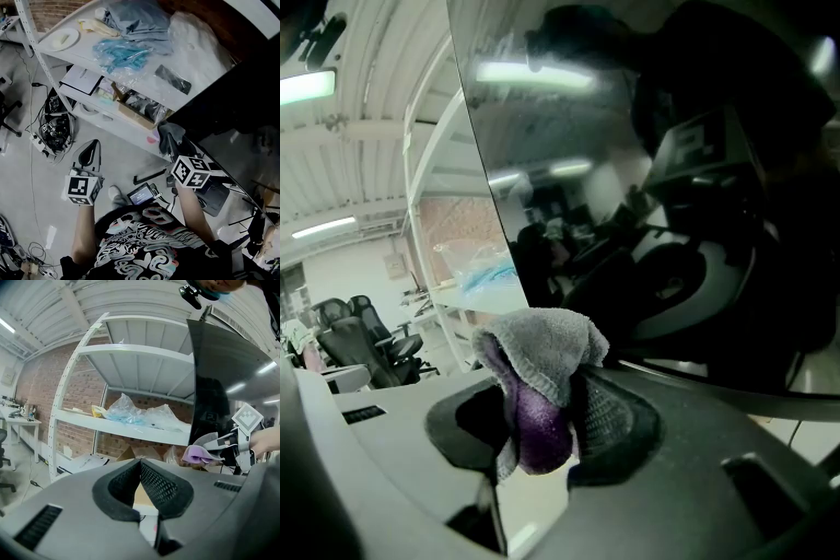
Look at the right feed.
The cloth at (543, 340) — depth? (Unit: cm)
7.9 cm
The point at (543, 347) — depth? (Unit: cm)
7.7 cm
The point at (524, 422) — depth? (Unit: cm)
6.7 cm
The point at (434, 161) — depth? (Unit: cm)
34.9 cm
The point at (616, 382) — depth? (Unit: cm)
6.5 cm
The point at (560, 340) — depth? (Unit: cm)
8.2 cm
